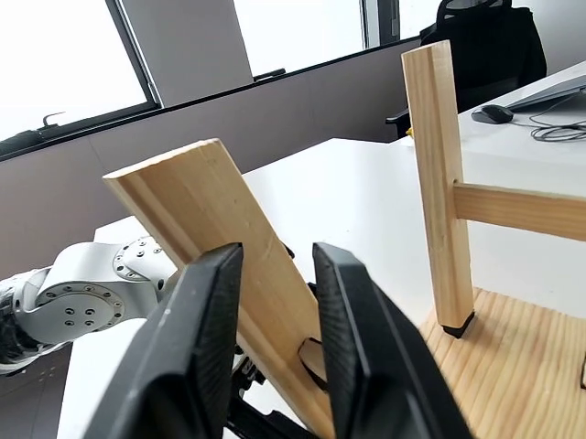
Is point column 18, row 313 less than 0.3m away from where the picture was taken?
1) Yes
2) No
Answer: 1
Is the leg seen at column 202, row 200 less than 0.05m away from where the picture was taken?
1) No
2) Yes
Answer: 1
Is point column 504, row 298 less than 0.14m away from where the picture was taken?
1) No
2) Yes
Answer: 1
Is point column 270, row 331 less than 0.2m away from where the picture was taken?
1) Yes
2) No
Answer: 1
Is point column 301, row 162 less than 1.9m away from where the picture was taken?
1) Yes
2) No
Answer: 1
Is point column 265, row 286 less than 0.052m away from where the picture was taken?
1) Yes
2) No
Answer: 2
